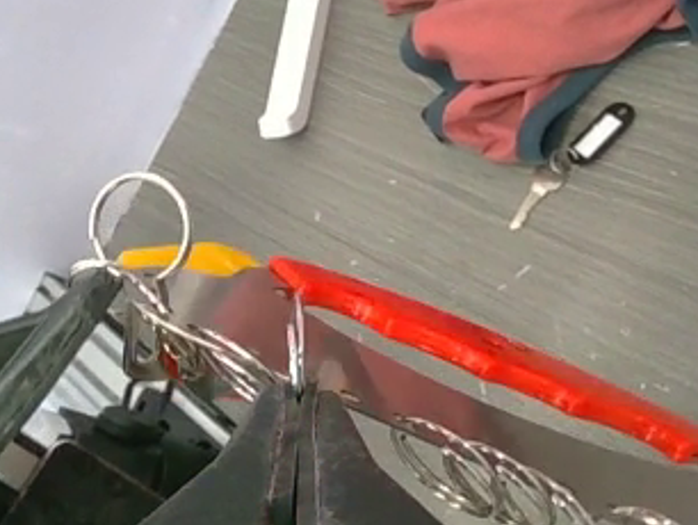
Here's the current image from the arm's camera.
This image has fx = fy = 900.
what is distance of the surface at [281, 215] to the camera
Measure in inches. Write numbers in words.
Twenty-eight inches.
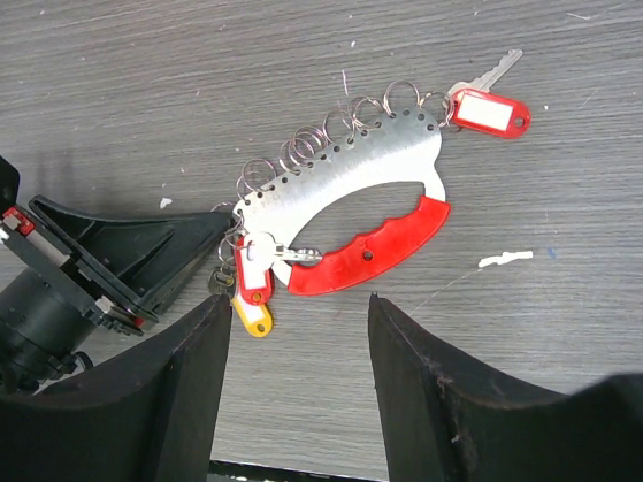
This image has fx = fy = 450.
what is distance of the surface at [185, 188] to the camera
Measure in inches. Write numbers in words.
Thirteen inches.
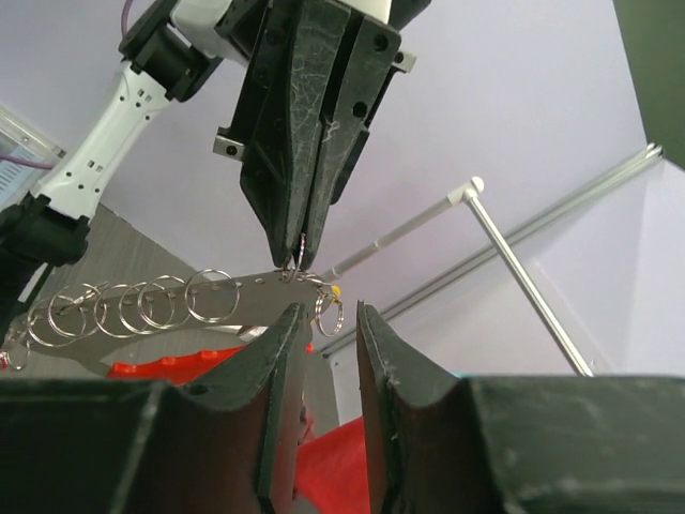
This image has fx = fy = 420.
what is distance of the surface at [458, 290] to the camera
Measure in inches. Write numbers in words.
Forty-two inches.
